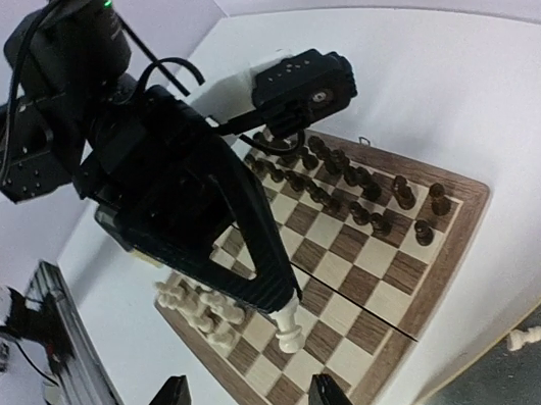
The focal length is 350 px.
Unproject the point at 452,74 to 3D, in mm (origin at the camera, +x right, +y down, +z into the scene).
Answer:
(215, -150, 358)

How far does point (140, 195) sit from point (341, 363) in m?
0.214

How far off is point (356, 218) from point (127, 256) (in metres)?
0.402

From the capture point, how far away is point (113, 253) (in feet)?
1.886

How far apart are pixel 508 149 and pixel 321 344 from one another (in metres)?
0.257

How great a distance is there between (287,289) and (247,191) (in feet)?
0.150

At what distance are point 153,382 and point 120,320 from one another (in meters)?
0.128

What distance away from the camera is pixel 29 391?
1.767 feet

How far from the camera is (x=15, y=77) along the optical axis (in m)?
0.146

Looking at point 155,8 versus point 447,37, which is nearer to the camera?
point 447,37

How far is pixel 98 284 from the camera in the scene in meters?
0.565

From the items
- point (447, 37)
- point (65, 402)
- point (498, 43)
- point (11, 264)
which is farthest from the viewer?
point (11, 264)

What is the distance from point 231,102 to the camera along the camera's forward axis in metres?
0.176

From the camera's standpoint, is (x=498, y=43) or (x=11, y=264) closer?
(x=498, y=43)

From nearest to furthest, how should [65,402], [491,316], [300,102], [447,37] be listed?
[300,102] → [491,316] → [447,37] → [65,402]

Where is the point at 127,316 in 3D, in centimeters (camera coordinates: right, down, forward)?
(-21.5, 17.2, 47.9)

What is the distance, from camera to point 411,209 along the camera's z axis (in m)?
0.296

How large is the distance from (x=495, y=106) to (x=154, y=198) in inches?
13.65

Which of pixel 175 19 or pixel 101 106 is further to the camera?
pixel 175 19

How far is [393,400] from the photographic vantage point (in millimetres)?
251

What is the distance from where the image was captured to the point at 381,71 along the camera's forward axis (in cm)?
42.0

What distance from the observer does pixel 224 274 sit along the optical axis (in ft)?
0.474

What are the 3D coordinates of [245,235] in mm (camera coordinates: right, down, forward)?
(-10, 14, 146)
